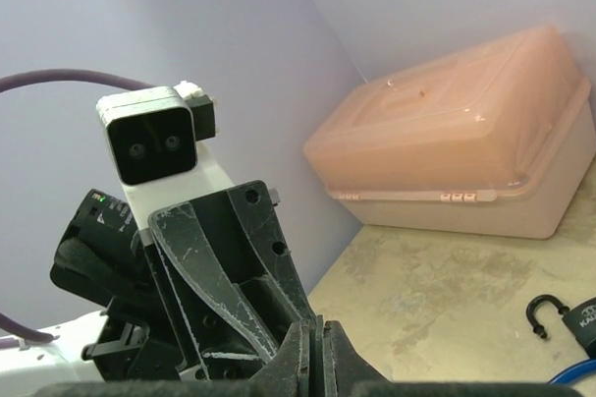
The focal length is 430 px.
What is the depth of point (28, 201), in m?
0.623
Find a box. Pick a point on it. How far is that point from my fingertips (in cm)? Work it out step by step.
Where the fingertips would meet: pixel (316, 342), depth ≈ 14.6 cm
Box: pixel (453, 148), depth ≈ 52.3 cm
Forward = object depth - fingertip depth = 52.3 - 14.6 = 37.7 cm
Right of the fingertips ≈ 16.2 cm
Down from the fingertips ≈ -14.5 cm
Distance = √(forward² + right² + down²) = √(37.7² + 16.2² + (-14.5)²) = 43.5 cm
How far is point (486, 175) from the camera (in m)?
0.520
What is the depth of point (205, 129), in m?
0.235
